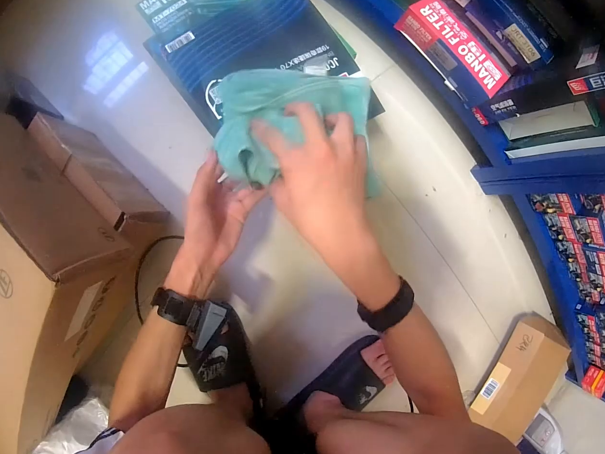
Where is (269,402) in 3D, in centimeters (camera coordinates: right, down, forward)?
(-6.6, 34.1, 50.7)

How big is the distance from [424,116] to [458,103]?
105 millimetres

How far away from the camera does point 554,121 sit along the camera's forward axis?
353 millimetres

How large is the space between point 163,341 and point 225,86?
0.31m

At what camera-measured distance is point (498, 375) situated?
0.53m

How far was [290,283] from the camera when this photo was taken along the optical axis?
20.74 inches

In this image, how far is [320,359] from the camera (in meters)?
0.53

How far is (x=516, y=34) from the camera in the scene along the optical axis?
10.48 inches

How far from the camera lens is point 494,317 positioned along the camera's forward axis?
577 millimetres

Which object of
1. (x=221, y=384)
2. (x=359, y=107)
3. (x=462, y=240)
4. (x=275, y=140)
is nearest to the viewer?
(x=275, y=140)

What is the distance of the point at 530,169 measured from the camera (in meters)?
0.42

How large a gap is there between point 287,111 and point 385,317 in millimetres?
243

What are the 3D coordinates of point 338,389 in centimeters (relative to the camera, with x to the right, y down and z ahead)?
(6.9, 30.8, 50.3)

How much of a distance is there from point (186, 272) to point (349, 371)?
0.36 metres

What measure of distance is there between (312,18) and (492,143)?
0.38 m

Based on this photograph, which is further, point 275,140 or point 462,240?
point 462,240

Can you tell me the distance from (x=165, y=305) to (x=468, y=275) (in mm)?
586

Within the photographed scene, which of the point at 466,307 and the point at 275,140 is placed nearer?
the point at 275,140

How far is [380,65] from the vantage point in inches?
20.44

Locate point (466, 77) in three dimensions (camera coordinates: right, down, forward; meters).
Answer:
(0.249, -0.239, 0.366)

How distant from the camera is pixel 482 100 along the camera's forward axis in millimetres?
376

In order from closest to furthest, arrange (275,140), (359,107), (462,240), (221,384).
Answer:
(275,140)
(359,107)
(221,384)
(462,240)
